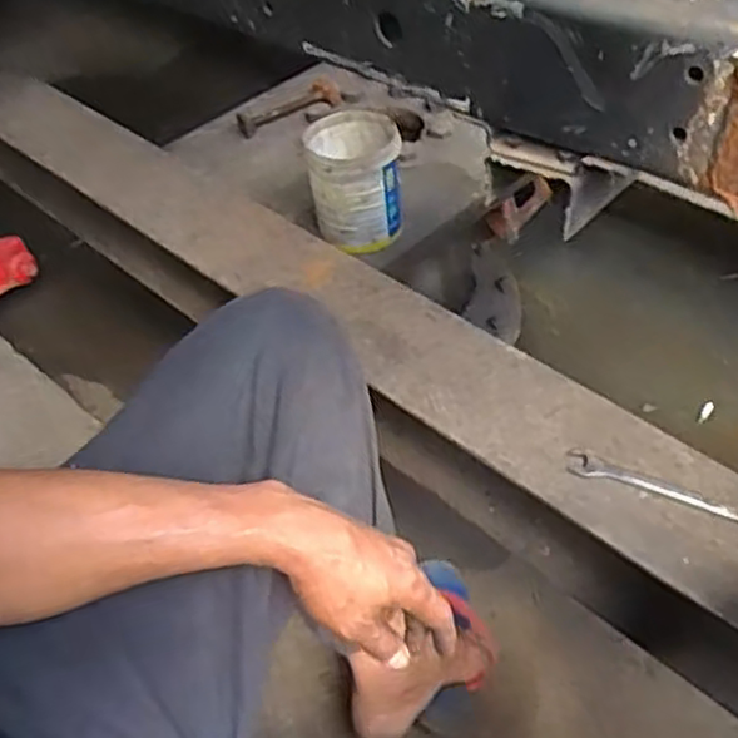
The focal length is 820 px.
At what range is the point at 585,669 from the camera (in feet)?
3.23

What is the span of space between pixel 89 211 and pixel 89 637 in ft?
2.48

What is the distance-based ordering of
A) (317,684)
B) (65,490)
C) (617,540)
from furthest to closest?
(317,684), (617,540), (65,490)

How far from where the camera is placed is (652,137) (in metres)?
0.53

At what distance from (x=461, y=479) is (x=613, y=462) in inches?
7.20

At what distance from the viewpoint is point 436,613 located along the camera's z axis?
55.2cm

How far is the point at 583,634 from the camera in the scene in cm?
101.8

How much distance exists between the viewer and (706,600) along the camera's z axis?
2.059 ft

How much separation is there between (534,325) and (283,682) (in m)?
0.72

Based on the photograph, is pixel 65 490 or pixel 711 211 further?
pixel 711 211

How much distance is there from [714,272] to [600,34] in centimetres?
97.8

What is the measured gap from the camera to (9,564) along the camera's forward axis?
0.43 m

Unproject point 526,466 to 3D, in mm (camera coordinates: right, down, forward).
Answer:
(141, 87, 728)

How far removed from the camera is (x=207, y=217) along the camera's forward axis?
1.02m

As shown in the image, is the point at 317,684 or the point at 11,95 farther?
the point at 11,95

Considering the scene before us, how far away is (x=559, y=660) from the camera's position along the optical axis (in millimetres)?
990

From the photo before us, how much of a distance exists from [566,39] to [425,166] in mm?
570

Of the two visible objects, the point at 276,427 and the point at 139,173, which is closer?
the point at 276,427

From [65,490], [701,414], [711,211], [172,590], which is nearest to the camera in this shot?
[65,490]

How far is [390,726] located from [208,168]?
730 millimetres

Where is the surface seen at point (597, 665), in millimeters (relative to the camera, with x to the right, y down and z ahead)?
(277, 360, 986)

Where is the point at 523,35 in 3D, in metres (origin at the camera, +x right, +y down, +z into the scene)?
(0.101, -0.218, 0.537)

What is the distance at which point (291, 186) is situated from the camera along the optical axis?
109.5cm
